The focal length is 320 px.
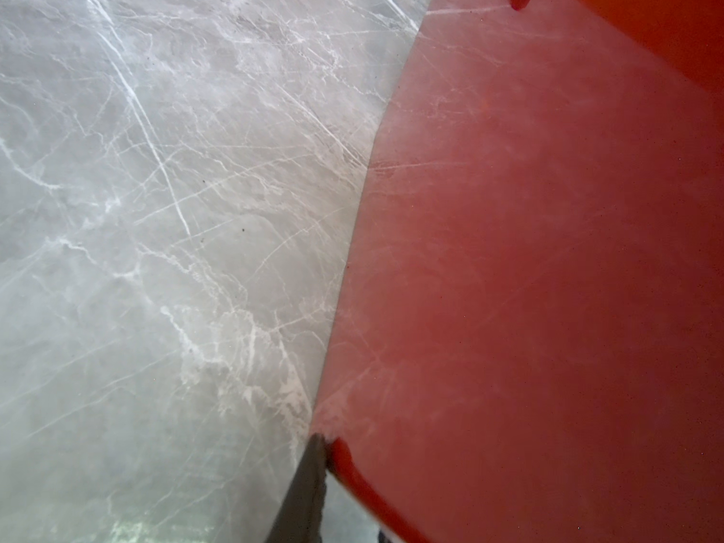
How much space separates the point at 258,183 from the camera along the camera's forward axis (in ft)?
0.579

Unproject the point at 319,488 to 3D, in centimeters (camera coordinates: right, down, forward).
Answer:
(-0.9, 4.4, 6.9)

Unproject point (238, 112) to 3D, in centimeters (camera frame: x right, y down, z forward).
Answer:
(-7.5, -9.0, 19.1)

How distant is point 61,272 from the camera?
14.0 cm

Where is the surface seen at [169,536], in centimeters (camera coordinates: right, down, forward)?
(-7.1, 9.1, 11.7)

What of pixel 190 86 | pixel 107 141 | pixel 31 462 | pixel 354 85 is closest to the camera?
pixel 31 462

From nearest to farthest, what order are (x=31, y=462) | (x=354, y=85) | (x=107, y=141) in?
(x=31, y=462)
(x=107, y=141)
(x=354, y=85)

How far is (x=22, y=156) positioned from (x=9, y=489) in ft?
0.458

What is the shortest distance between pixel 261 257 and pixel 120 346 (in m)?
0.069

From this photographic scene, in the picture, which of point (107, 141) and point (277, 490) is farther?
point (107, 141)

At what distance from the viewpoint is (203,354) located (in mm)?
141

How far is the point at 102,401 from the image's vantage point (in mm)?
127

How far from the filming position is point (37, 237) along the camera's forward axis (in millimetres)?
142

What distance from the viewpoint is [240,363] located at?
14.2 centimetres

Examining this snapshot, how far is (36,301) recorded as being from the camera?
0.439ft

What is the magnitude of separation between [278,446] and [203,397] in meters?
0.037

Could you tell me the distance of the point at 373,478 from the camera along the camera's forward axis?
11.3cm

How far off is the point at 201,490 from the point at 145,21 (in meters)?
0.254

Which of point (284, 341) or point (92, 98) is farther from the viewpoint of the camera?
point (92, 98)

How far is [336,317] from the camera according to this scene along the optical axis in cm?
16.0

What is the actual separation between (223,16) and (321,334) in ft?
0.709

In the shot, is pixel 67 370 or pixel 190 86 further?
pixel 190 86
